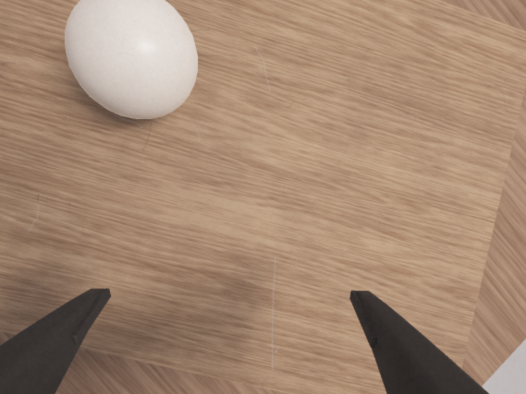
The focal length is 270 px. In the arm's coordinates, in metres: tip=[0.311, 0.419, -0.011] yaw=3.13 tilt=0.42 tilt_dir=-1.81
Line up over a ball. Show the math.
Ball: pixel (131, 52)
Where the gripper would land: (229, 256)
Gap right in the image ≈ -0.043 m
Gap up in the image ≈ 0.100 m
Image right, in the arm's axes = (cos(yaw), sin(yaw)) = (cos(3.13), sin(3.13)) = (-1.000, 0.012)
Image up, in the arm's axes = (-sin(yaw), cos(yaw)) = (-0.012, -1.000)
Move = gap right × image right + gap up × image up = -0.043 × (-1.000, 0.012) + 0.100 × (-0.012, -1.000) = (0.042, -0.101) m
New position = tip + move = (0.311, 0.419) + (0.042, -0.101) = (0.353, 0.318) m
Distance to move = √(0.042² + (-0.101)²) = 0.109 m
Already lined up (within 0.02 m)? 0.109 ≥ 0.02, so no
